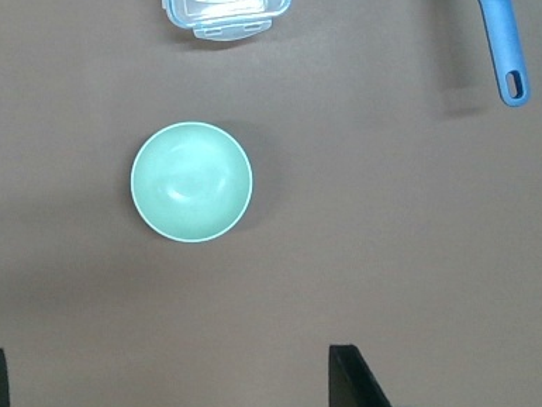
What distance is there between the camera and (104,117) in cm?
61.6

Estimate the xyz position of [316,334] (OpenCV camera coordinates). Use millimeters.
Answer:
(53, 159, 695)

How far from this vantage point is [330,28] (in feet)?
2.074

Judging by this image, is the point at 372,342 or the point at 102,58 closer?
the point at 102,58

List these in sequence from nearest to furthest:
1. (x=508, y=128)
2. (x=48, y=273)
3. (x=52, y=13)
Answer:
(x=52, y=13) → (x=48, y=273) → (x=508, y=128)

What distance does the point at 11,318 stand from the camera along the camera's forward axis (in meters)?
0.641

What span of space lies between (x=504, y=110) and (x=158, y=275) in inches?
18.05

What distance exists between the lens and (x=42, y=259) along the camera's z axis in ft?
2.081

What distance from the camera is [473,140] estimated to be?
0.678 metres

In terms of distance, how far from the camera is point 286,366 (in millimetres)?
697

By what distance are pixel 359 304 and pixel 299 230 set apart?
4.74 inches

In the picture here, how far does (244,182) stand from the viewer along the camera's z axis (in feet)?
2.052

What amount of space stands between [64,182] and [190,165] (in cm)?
15.2

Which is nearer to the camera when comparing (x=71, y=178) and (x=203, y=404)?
(x=71, y=178)

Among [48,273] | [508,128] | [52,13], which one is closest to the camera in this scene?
[52,13]

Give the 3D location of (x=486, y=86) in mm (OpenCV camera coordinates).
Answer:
(253, -140, 668)

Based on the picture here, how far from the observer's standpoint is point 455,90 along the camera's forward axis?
0.664 meters

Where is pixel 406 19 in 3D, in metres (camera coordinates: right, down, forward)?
(0.157, -0.216, 0.642)

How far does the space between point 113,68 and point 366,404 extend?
561 mm

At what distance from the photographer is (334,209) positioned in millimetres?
671

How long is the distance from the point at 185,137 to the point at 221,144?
0.141ft

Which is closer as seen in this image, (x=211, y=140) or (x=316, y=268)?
(x=211, y=140)

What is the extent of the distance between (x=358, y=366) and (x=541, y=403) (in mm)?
718
